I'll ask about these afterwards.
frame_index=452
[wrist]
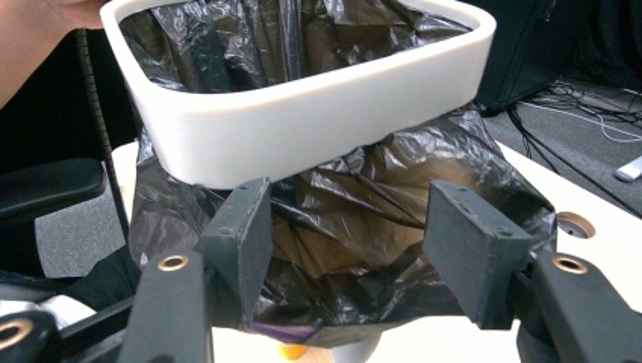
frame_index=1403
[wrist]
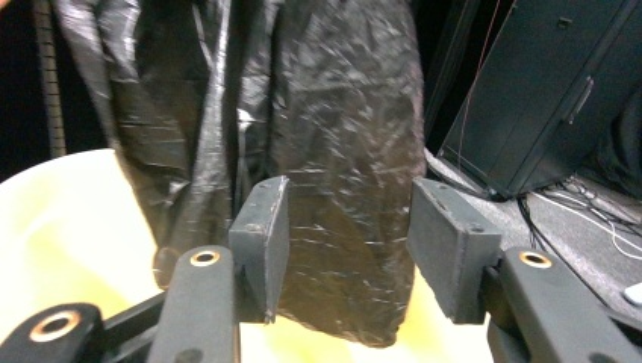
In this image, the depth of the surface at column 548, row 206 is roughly 182.3 cm.
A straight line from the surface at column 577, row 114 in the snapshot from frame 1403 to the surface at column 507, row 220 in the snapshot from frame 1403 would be 57.8 cm long.
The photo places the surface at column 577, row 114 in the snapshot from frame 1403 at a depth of 147.0 cm.
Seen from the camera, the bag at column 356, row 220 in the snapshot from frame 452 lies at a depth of 13.5 cm.
